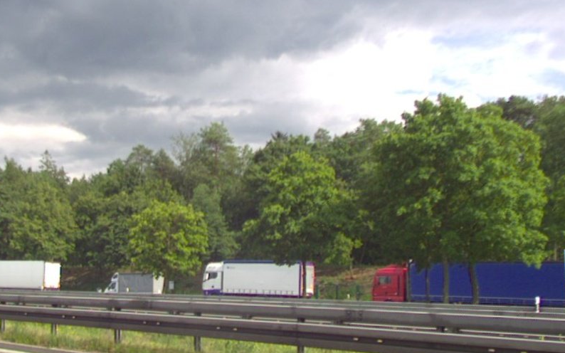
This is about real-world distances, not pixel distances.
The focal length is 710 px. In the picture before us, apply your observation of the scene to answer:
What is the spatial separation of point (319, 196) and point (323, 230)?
2.59m

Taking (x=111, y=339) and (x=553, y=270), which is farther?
(x=553, y=270)

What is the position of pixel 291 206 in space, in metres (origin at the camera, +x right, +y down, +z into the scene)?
(0.40, 1.70, 42.12)

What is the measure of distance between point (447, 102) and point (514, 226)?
687 cm

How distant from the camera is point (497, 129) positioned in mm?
38447

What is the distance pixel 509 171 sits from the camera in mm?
38130

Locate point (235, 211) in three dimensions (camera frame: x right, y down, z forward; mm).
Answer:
(-5260, 3776, 80050)

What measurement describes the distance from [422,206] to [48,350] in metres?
27.0

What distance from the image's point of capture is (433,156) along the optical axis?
3890 cm

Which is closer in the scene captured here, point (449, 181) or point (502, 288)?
point (449, 181)

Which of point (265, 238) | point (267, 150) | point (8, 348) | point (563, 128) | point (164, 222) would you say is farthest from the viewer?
point (267, 150)

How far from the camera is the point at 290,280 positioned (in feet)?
199

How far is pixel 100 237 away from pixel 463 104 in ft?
162

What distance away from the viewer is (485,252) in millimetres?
42314

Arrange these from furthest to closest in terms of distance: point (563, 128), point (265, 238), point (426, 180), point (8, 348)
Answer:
1. point (563, 128)
2. point (265, 238)
3. point (426, 180)
4. point (8, 348)

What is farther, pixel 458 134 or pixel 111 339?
pixel 458 134

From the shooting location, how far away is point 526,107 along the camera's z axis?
87218 millimetres

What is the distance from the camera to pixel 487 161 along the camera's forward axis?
38.8 metres

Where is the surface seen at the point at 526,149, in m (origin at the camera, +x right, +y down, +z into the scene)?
(11.48, -1.10, 38.21)

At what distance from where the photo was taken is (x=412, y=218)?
37402mm

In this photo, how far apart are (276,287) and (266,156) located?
22.1 meters

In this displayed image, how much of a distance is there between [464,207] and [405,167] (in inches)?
230

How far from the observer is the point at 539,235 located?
128ft
